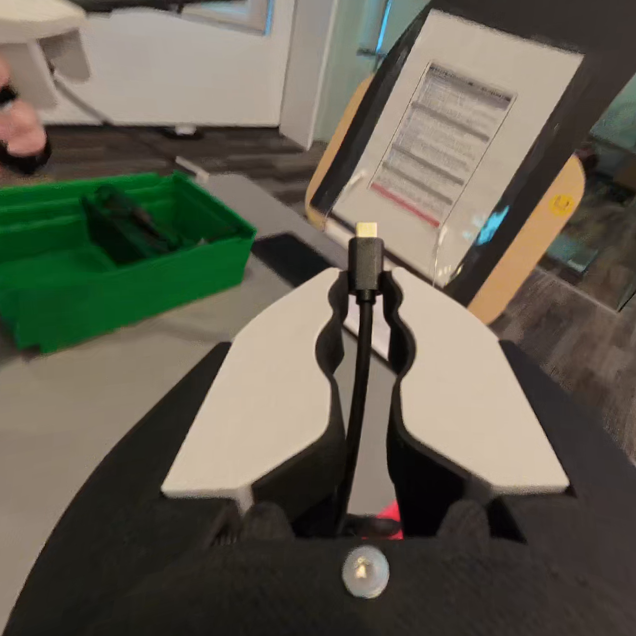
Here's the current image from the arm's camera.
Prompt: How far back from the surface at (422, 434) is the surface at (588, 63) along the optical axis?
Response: Approximately 28.0 cm.

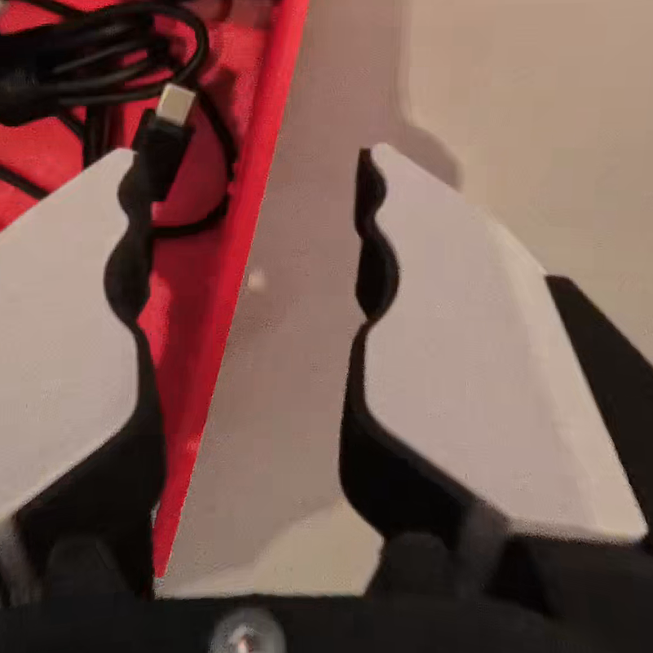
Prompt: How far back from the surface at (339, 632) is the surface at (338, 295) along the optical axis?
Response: Approximately 18.8 cm.

